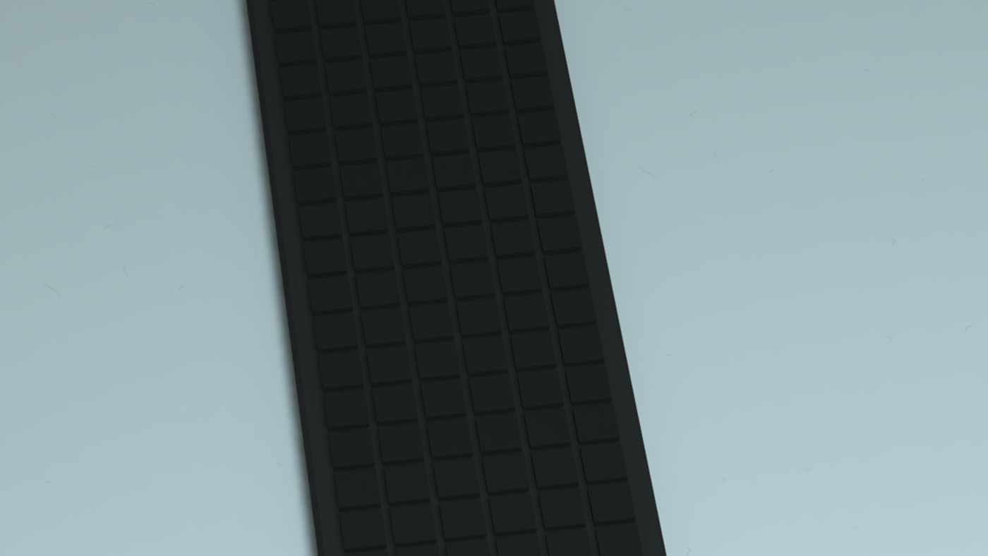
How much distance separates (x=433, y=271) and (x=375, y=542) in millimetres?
132

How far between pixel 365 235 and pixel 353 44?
0.10 meters

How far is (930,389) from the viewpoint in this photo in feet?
4.60

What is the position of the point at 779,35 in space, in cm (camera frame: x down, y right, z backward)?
(-10.4, 12.2, -151.7)

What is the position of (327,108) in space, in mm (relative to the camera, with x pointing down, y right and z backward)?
(-71, -69, -1470)

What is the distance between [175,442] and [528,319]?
14.7cm

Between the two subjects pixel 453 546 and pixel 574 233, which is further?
pixel 574 233

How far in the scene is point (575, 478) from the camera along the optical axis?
1.35m

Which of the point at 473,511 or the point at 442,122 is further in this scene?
the point at 442,122

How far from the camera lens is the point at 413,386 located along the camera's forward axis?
1.38 meters

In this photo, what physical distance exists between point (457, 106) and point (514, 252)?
81mm

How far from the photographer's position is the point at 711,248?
1444mm

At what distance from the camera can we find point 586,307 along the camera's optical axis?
1.40m

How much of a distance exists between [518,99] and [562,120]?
0.02 m

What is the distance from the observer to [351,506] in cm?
134.2

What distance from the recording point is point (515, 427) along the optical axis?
1.37 m

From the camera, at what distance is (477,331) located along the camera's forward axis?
1.40 meters

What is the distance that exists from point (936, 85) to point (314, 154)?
0.27m

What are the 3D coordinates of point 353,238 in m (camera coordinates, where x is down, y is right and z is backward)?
(-0.016, -0.057, -1.423)

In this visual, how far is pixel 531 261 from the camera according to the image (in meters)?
1.42
